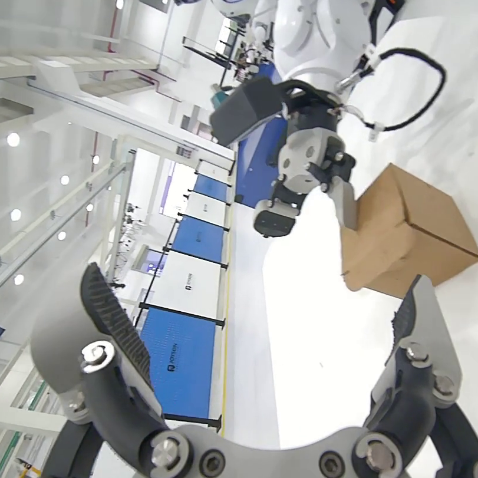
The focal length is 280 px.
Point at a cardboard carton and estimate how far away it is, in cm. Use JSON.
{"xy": [413, 229], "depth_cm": 20.9}
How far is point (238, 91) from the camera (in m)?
0.22
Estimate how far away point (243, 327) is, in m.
3.22
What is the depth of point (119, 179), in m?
6.69
